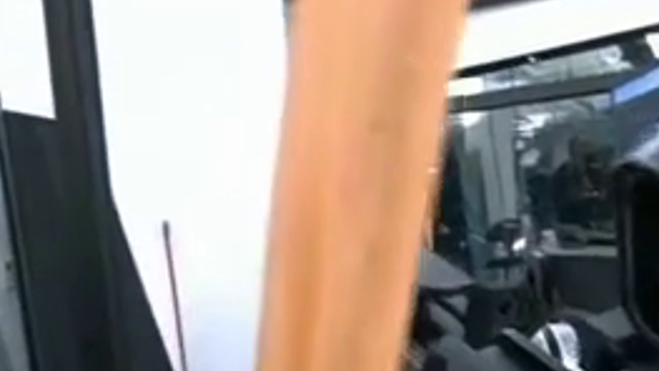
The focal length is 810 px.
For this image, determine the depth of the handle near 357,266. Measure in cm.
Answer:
8.4 centimeters.
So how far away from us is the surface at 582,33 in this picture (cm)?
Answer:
451.5 centimeters.
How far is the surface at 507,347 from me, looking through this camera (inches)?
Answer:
7.3 inches.
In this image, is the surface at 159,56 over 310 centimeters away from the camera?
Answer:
Yes.
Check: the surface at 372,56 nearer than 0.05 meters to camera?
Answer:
No.
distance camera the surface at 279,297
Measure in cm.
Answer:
9.4 centimeters.
